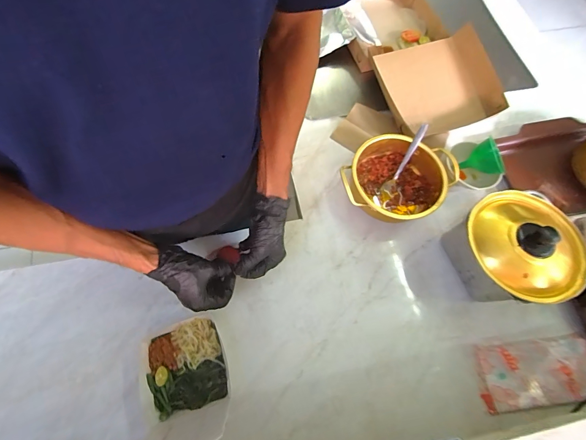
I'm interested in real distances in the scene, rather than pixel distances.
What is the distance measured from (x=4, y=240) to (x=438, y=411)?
642 mm

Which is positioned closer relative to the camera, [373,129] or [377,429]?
[377,429]

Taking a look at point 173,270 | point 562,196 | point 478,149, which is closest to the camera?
point 173,270

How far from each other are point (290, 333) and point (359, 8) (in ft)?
2.751

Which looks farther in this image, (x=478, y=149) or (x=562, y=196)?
(x=562, y=196)

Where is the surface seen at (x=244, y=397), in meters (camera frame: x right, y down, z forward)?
(-0.080, 0.280, 0.534)

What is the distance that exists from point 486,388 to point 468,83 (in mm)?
619

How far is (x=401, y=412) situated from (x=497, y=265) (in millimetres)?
274

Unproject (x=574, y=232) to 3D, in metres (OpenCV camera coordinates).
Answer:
(0.444, 0.016, 0.555)

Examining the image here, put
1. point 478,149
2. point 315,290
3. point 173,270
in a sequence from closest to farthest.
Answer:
point 173,270, point 315,290, point 478,149

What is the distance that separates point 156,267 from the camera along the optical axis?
42.5 cm

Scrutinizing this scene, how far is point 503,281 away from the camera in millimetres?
514

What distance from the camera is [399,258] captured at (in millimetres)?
647

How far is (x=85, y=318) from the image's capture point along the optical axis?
0.555m

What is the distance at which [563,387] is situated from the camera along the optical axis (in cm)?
57.6

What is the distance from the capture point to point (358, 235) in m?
0.649

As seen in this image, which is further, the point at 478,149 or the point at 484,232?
the point at 478,149

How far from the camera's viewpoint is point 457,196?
69.6 cm

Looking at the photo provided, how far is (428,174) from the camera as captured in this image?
2.220ft

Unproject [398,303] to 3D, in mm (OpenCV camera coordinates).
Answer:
(187, 147, 614)

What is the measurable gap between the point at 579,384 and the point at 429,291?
247mm

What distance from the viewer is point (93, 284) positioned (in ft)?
1.887

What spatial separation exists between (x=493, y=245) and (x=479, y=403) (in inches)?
10.12
